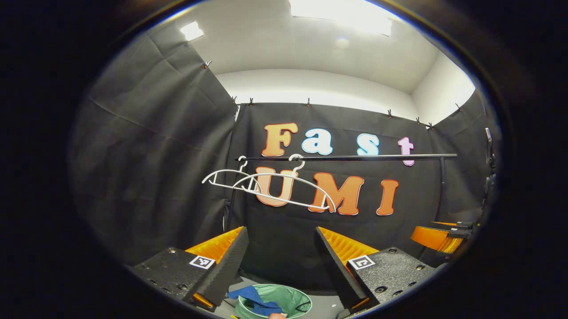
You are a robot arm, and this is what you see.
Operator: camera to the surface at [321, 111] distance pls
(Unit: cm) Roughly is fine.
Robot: Around 109 centimetres.
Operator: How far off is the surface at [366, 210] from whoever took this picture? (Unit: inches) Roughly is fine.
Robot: About 31 inches from the camera.
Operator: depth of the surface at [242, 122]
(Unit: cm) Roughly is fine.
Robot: 124 centimetres from the camera.
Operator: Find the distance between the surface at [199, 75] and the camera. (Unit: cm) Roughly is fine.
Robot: Somewhere near 69 centimetres.
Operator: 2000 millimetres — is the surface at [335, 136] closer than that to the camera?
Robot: Yes.
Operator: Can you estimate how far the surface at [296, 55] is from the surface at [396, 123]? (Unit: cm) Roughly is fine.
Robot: ~194 centimetres
